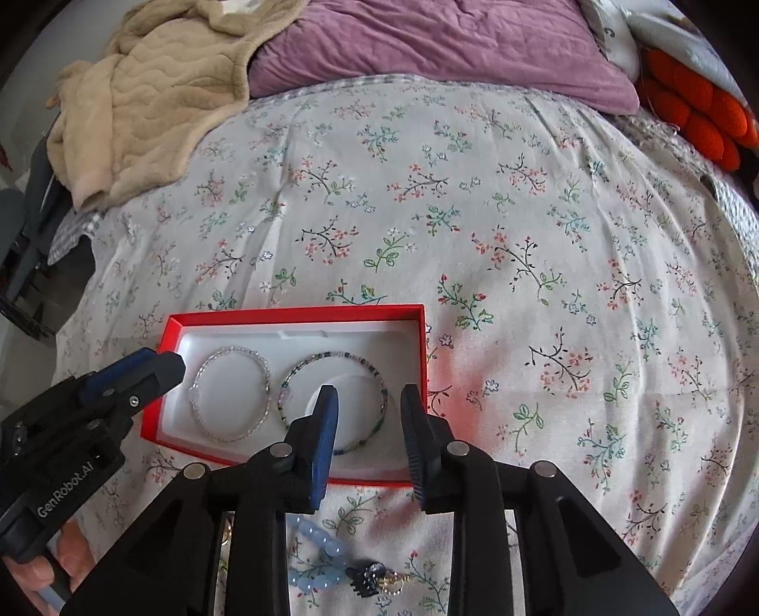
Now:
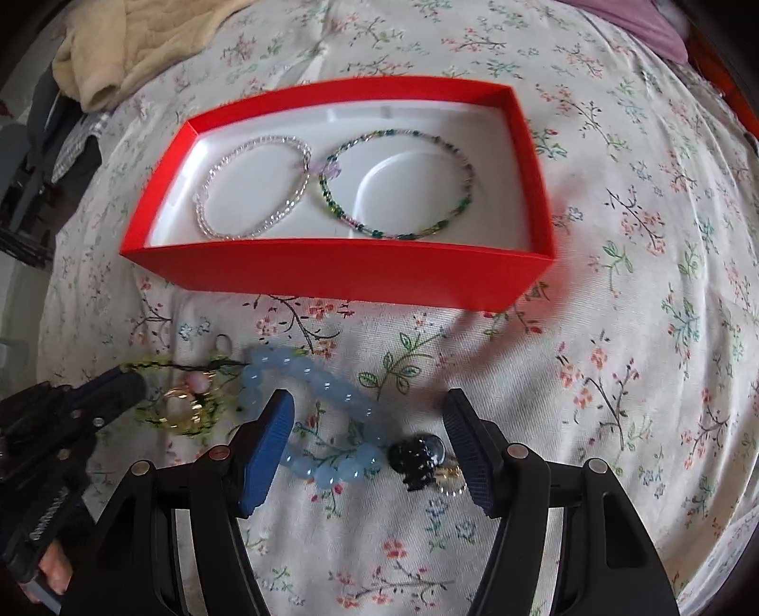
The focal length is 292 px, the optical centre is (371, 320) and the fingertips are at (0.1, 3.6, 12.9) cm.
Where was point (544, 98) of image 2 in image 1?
[479, 250]
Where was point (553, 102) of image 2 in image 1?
[488, 253]
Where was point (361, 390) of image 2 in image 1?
[325, 530]
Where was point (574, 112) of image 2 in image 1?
[507, 261]
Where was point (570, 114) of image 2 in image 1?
[502, 265]
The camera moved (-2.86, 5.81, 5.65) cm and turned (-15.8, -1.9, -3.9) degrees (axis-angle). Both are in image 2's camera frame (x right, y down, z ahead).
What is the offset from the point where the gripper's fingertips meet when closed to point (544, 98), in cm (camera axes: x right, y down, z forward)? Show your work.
Match in image 1: (479, 250)
Lens distortion: too large to triangulate
Depth by eye ~ 14.1 cm
Right of the camera ~ 12.9 cm
Down from the camera ~ -16.6 cm
Offset = (right, down, depth) - fingertips = (12.9, -16.6, 14.1) - (0.1, 3.6, 12.9) = (12.8, -20.2, 1.2) cm
If I closed now, would that point be between the fingertips? no
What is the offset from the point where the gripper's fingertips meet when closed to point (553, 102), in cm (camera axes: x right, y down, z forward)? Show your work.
Match in image 1: (488, 253)
Lens distortion: too large to triangulate
Depth by eye ~ 13.9 cm
Right of the camera ~ 13.6 cm
Down from the camera ~ -16.3 cm
Offset = (right, down, depth) - fingertips = (13.6, -16.3, 13.9) - (0.1, 3.6, 12.9) = (13.5, -19.9, 1.0) cm
If I closed now, would that point be between the fingertips? no
